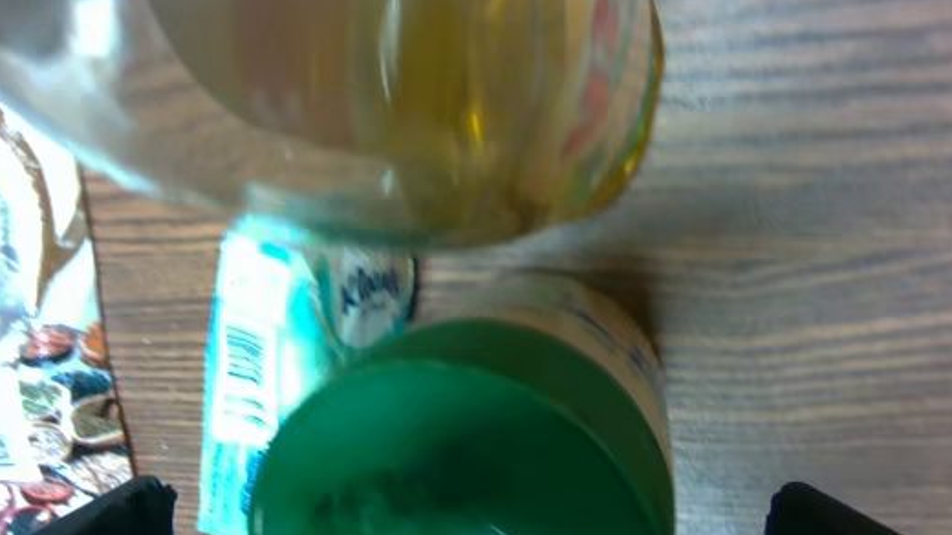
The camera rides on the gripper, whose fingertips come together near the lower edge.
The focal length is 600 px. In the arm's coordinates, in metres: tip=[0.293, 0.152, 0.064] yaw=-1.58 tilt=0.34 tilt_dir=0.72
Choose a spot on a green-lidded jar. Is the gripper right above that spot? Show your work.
Green-lidded jar: at (464, 497)
Spot straight below the gripper: (483, 510)
Gap right in the picture ≈ 0.000 m
Gap up in the picture ≈ 0.007 m
Picture right, in the arm's axes = (cos(yaw), sin(yaw)) = (cos(-1.58), sin(-1.58)) = (-0.009, -1.000)
Picture up, in the arm's axes = (-sin(yaw), cos(yaw)) = (1.000, -0.009)
Move = gap right * picture right + gap up * picture up = 0.000 * (-0.009, -1.000) + 0.007 * (1.000, -0.009) = (0.007, 0.000) m
New position = tip + move = (0.293, 0.152) + (0.007, 0.000) = (0.300, 0.152) m
Distance to move = sqrt(0.007^2 + 0.000^2) = 0.007 m
Lined up (within 0.02 m)? 0.007 < 0.02, so yes
